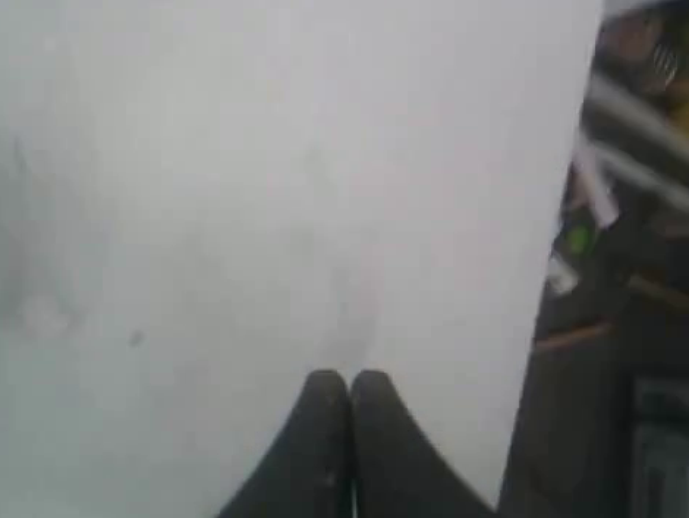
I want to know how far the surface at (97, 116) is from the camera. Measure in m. The surface at (97, 116) sits about 0.369 m away.
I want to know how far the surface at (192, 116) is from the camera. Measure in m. The surface at (192, 116) sits about 0.397 m away.
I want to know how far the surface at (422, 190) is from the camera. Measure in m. The surface at (422, 190) sits about 0.476 m away.
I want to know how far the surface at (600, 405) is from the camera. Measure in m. The surface at (600, 405) sits about 1.637 m away.
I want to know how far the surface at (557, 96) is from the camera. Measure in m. The surface at (557, 96) sits about 0.557 m away.
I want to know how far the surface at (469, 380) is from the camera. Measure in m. The surface at (469, 380) sits about 0.482 m away.
